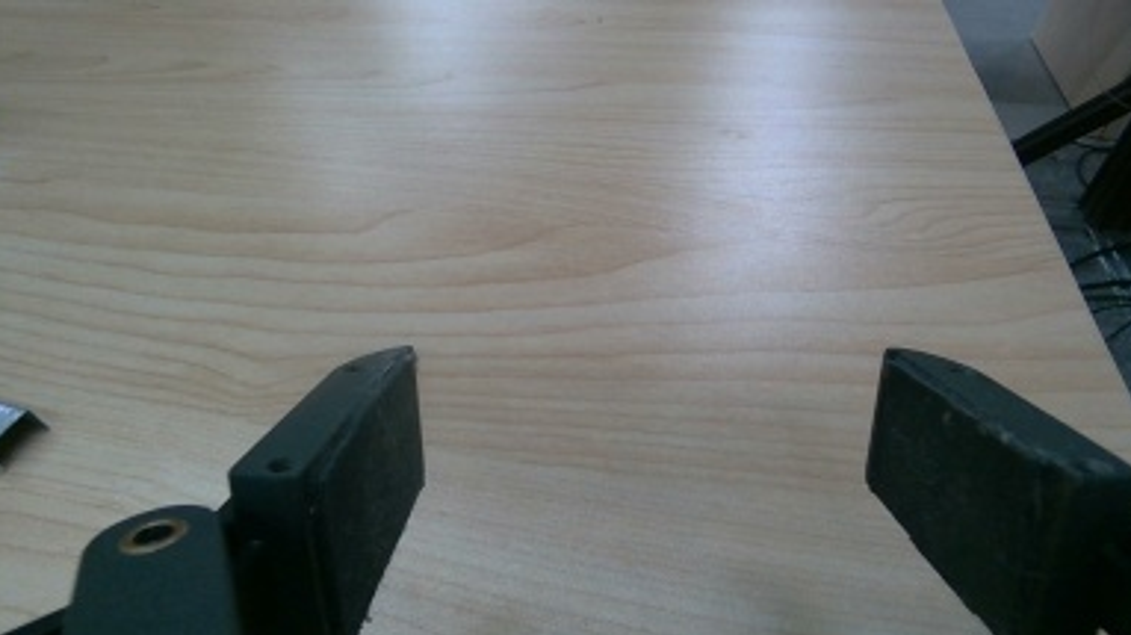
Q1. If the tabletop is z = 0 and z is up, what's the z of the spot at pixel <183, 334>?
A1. 0 mm

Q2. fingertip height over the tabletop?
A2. 34 mm

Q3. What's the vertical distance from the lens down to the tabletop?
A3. 122 mm

